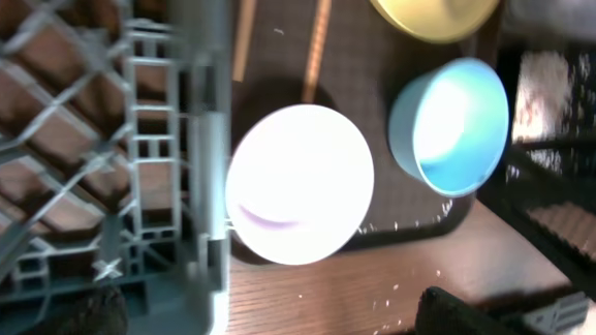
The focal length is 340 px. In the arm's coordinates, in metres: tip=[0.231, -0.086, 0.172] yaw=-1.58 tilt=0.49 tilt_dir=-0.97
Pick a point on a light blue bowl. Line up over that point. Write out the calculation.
Light blue bowl: pixel (449, 110)
Spot straight below the gripper: (173, 193)
Gap right in the image ≈ 0.279 m
Gap up in the image ≈ 0.068 m
Image right, in the arm's axes = (cos(yaw), sin(yaw)) = (cos(-1.58), sin(-1.58)) = (-0.009, -1.000)
Image up, in the arm's axes = (-sin(yaw), cos(yaw)) = (1.000, -0.009)
Move = gap right × image right + gap up × image up = 0.279 × (-0.009, -1.000) + 0.068 × (1.000, -0.009) = (0.065, -0.280) m
New position = tip + move = (0.231, -0.086) + (0.065, -0.280) = (0.296, -0.366) m
Length of the move = √(0.065² + (-0.280)²) = 0.287 m
Already lined up (within 0.02 m)? 0.287 ≥ 0.02, so no
